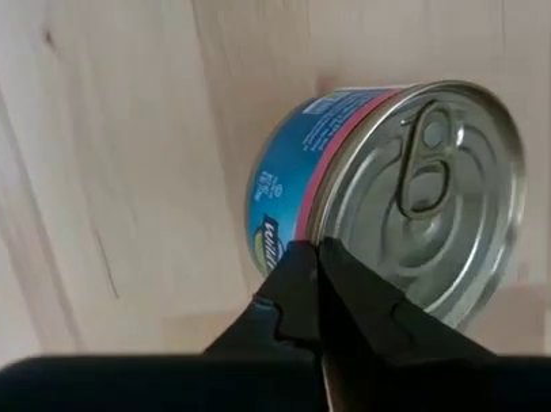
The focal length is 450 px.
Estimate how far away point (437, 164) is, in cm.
12.5
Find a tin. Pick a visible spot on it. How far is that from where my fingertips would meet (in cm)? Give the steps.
Where the fingertips would meet: pixel (311, 265), depth ≈ 10.9 cm
Tin: pixel (391, 167), depth ≈ 11.7 cm
Forward = object depth - fingertip depth = 11.7 - 10.9 = 0.8 cm
Right of the fingertips ≈ 2.2 cm
Down from the fingertips ≈ -2.5 cm
Total distance = √(forward² + right² + down²) = √(0.8² + 2.2² + (-2.5)²) = 3.4 cm
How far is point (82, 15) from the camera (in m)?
0.185
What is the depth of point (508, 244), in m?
0.139
